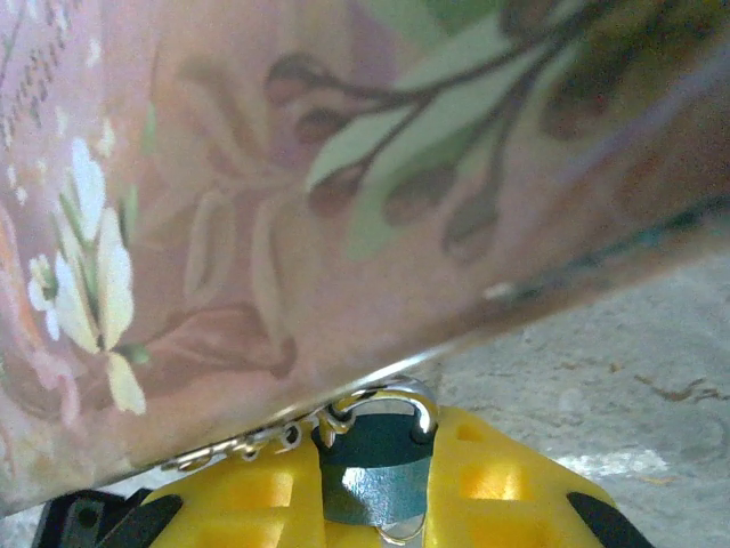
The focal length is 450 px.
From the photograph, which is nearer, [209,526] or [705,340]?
[209,526]

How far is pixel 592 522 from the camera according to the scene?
58mm

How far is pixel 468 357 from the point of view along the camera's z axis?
0.395 ft

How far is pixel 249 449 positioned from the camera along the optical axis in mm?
73

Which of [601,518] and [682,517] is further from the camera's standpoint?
[682,517]

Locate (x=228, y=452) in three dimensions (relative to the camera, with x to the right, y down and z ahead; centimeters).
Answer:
(-2.2, 2.9, 7.2)

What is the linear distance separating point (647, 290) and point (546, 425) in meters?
0.041

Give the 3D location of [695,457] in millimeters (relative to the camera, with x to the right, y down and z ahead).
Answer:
(69, 38, 93)

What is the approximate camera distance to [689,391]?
0.299ft

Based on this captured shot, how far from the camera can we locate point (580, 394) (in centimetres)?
10.4

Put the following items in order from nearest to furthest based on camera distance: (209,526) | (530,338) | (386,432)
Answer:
(209,526)
(386,432)
(530,338)

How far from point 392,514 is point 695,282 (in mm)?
75

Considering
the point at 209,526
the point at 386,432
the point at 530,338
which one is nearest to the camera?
the point at 209,526

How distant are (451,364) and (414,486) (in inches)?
1.70

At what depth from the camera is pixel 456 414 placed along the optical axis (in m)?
0.089

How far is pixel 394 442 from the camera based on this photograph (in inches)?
3.34

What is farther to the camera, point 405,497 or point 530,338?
point 530,338

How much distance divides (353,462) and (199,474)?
2.9cm

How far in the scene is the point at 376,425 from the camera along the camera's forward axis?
0.085 m

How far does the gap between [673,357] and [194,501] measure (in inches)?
3.70

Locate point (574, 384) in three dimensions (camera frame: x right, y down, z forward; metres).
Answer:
(0.049, 0.026, 0.105)

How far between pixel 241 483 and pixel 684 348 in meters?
0.089

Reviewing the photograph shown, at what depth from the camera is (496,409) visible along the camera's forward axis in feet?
0.386
